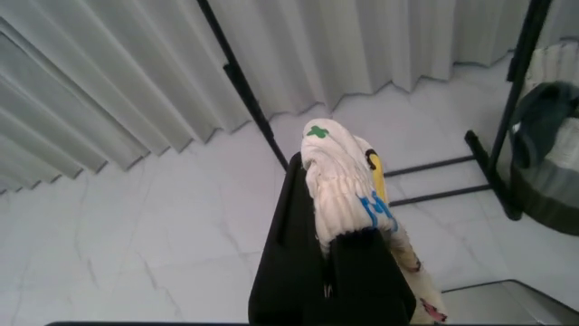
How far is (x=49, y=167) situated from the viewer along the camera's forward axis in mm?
1970

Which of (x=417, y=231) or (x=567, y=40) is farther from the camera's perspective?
(x=567, y=40)

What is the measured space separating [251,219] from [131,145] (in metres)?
1.007

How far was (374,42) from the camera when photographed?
134.9 cm

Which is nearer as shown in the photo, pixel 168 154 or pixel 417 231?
pixel 417 231

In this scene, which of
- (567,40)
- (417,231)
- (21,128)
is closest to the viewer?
(417,231)

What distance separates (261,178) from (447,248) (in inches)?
33.59

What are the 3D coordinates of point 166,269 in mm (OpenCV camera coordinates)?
(-548, 468, 1320)

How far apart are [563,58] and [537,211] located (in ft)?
1.526

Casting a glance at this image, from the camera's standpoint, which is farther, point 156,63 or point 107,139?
point 107,139

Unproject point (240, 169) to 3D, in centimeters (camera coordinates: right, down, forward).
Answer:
(-25.2, 2.0, 155.6)

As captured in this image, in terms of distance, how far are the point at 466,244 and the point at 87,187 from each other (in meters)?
2.135

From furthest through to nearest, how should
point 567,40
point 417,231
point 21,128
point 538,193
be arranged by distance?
1. point 21,128
2. point 567,40
3. point 417,231
4. point 538,193

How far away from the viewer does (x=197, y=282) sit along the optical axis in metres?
1.231

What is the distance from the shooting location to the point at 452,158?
1.203m

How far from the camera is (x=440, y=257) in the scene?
3.288ft

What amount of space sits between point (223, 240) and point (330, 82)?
938 millimetres

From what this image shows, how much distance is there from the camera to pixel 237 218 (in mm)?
1370

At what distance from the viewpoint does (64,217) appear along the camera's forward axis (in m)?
1.790

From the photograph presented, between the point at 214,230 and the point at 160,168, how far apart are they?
0.655m

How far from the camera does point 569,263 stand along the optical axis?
88.1 cm

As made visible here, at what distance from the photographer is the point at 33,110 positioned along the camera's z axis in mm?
1597

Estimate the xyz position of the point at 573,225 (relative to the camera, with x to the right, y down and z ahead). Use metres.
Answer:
(0.859, 0.179, 0.873)
